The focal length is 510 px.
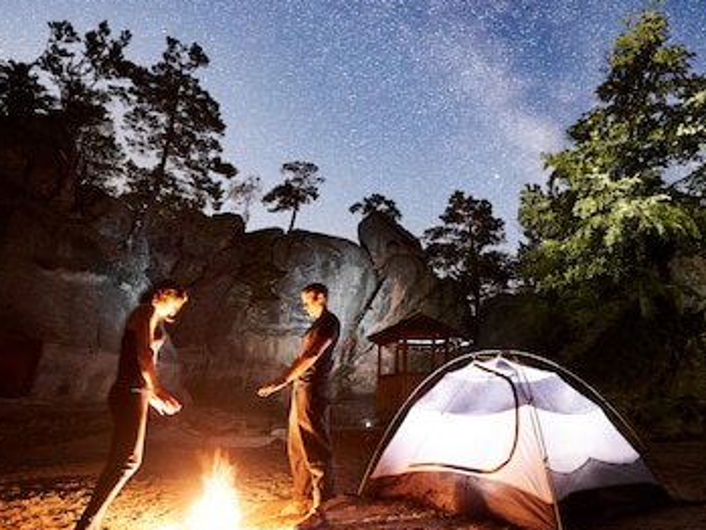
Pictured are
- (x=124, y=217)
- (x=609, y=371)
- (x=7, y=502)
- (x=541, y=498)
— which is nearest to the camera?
(x=541, y=498)

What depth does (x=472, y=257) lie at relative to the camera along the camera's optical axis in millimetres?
35992

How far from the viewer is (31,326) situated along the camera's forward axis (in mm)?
17870

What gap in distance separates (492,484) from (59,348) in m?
15.5

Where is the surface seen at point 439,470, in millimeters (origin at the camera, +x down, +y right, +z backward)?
(2329, 1035, -5803)

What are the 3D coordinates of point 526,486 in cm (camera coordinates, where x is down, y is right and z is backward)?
(222, 177, -498)

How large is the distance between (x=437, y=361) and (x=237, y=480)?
18698 mm

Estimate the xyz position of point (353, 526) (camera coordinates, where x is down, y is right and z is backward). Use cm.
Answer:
(262, 5, -528)

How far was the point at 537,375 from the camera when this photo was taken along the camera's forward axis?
227 inches

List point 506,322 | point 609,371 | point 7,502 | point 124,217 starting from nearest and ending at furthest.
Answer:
point 7,502, point 609,371, point 124,217, point 506,322

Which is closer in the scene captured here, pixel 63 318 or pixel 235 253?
pixel 63 318

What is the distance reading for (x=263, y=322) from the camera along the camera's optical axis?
108 feet

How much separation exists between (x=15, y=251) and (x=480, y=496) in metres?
18.1

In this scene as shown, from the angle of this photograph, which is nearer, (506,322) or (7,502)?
(7,502)

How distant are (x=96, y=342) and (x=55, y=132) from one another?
9.80 metres

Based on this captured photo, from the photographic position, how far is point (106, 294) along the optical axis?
20.5 meters

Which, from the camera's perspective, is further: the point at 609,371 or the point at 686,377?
the point at 609,371

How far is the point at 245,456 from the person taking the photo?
461 inches

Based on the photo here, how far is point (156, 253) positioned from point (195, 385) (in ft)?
27.6

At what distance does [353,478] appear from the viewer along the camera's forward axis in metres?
8.53

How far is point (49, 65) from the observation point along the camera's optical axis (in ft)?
81.5

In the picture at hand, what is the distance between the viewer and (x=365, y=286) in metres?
35.4

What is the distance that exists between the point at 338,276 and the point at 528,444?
97.9ft
